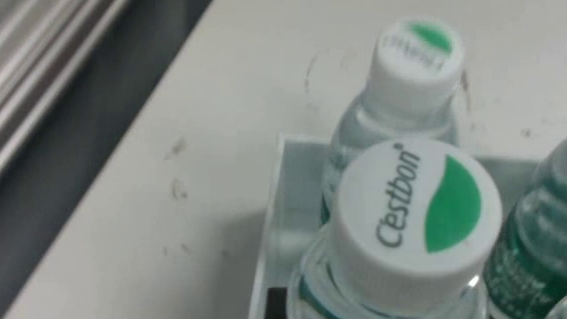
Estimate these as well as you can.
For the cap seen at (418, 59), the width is 3.2 centimetres.
